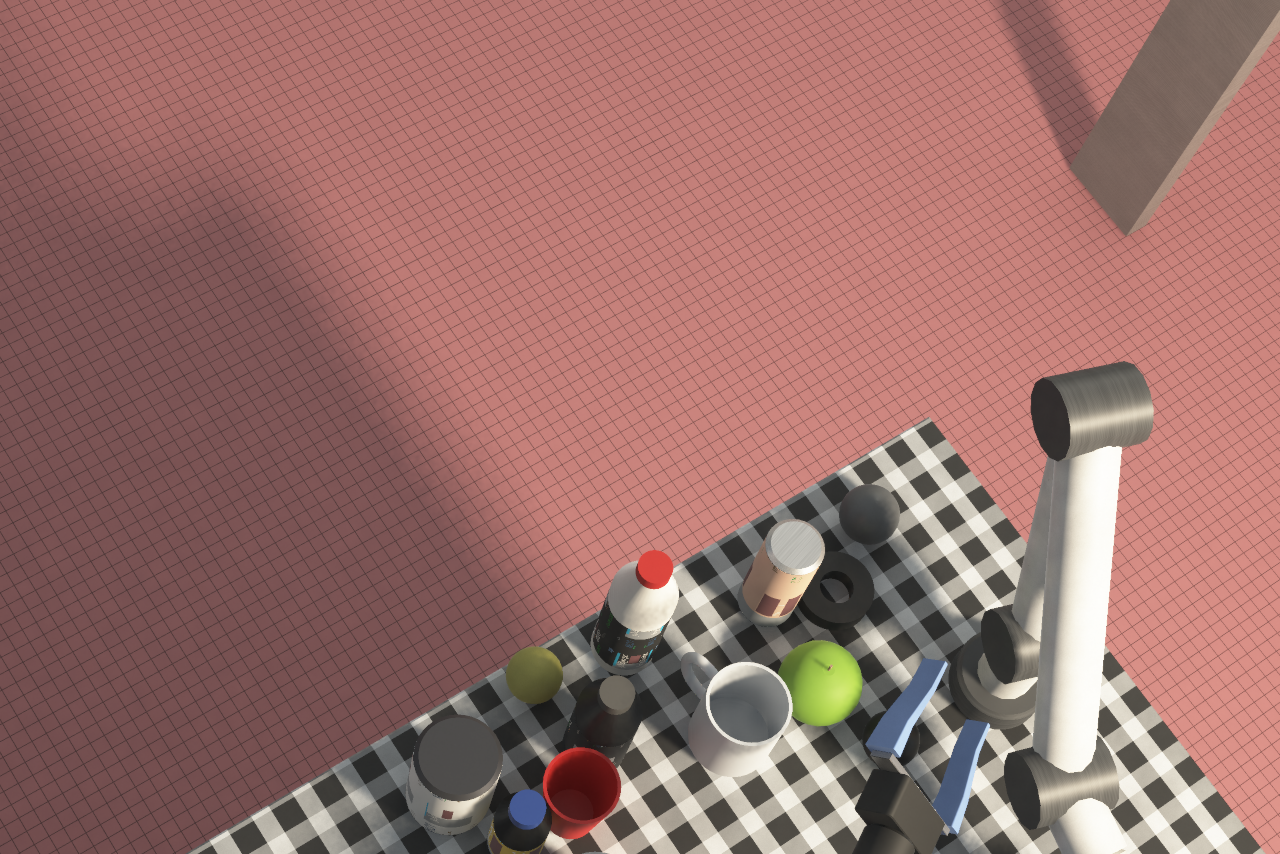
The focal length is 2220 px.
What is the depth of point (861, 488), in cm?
206.1
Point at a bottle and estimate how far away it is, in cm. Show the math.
Location: (605, 718)
Edge pixels: (575, 706), (636, 730)
Size in the image = sqrt((636 - 575)**2 + (730 - 706)**2) = 66 px
Real size ~ 5.4 cm
Distance = focal length * real size / size in the image = 2220 * 5.4 / 66 = 181.6 cm
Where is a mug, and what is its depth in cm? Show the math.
Location: (735, 715)
Edge pixels: (736, 663), (736, 776)
Size in the image = 776 - 663 = 113 px
Real size ~ 10.1 cm
Distance = focal length * real size / size in the image = 2220 * 10.1 / 113 = 198.4 cm
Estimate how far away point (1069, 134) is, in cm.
345.9
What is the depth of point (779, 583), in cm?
194.3
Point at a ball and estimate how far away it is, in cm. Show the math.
Location: (534, 675)
Edge pixels: (534, 646), (534, 703)
Size in the image = 703 - 646 = 57 px
Real size ~ 4.9 cm
Distance = focal length * real size / size in the image = 2220 * 4.9 / 57 = 190.8 cm
